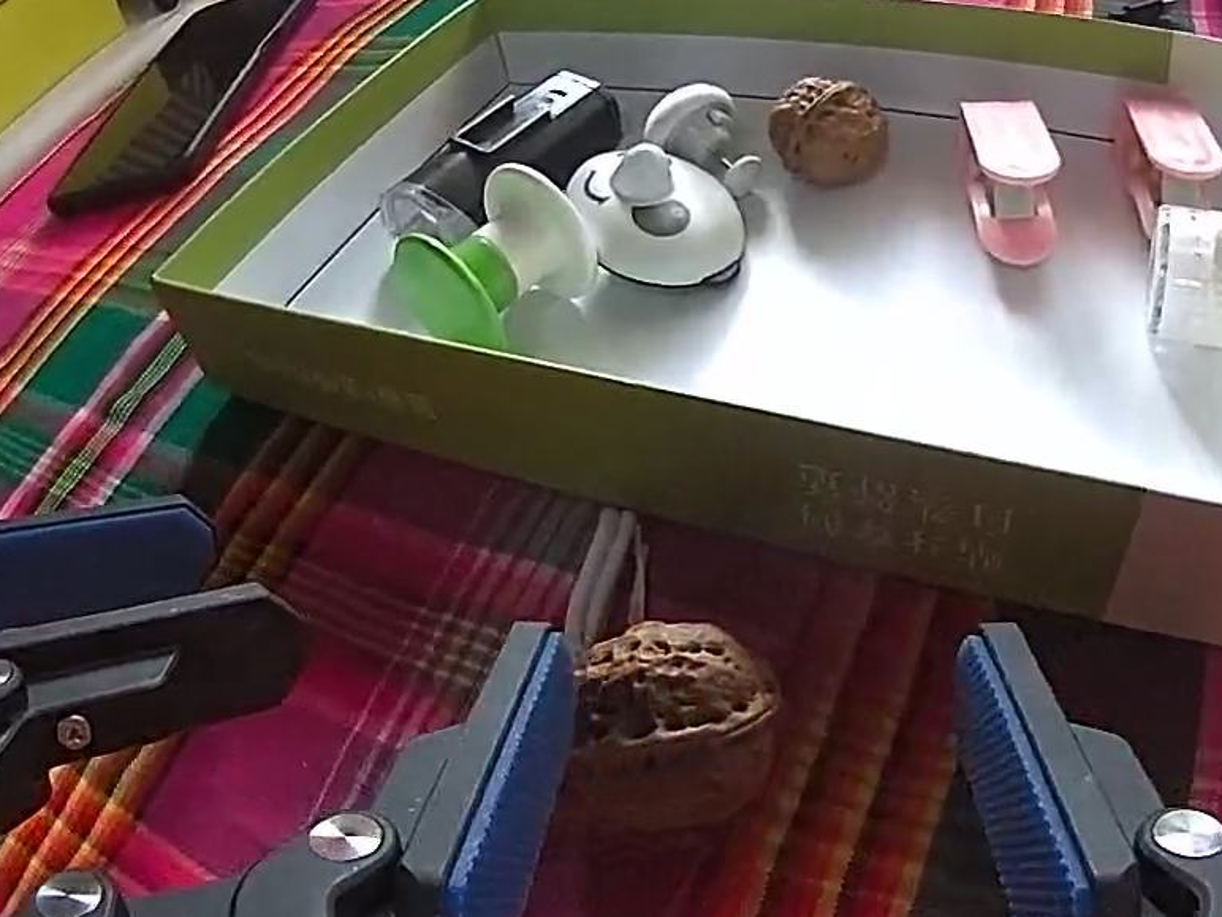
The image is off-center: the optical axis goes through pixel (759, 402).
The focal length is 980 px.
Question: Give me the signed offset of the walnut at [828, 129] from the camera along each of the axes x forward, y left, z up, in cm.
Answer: (22.1, -1.7, 6.4)

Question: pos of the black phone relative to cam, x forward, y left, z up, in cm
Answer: (31.1, 22.6, 10.4)

